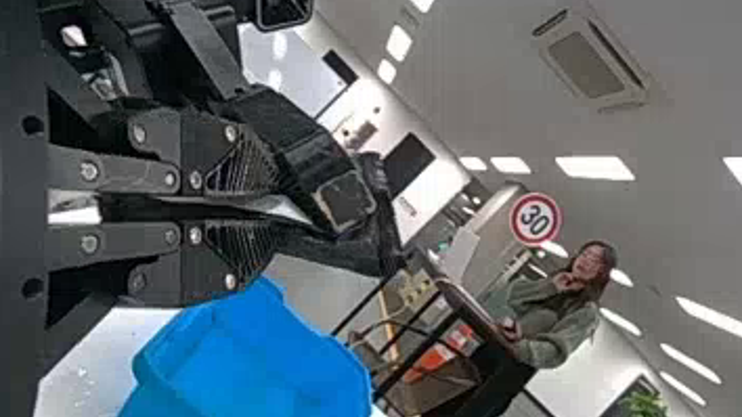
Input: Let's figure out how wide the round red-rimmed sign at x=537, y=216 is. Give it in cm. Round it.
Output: 44 centimetres.
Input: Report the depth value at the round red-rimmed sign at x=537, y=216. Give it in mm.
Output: 4019 millimetres.
